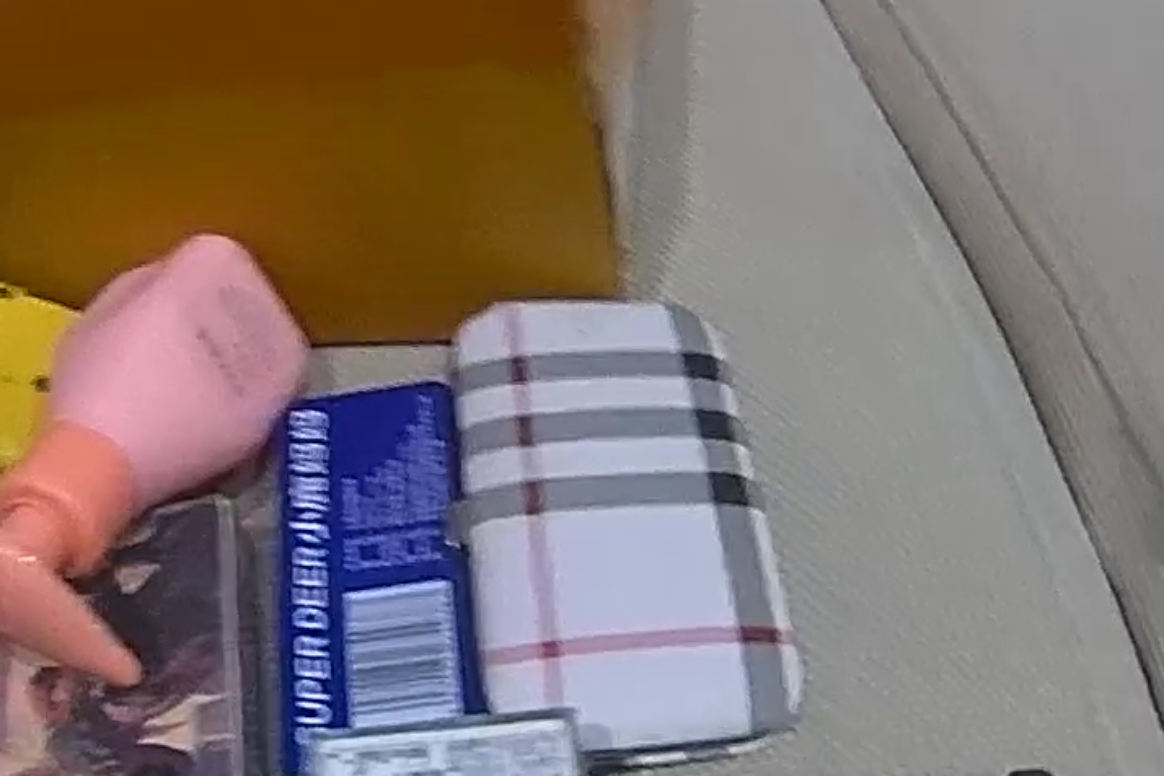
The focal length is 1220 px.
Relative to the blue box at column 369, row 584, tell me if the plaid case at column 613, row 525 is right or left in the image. right
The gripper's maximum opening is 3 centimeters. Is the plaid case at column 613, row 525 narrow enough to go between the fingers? Nope
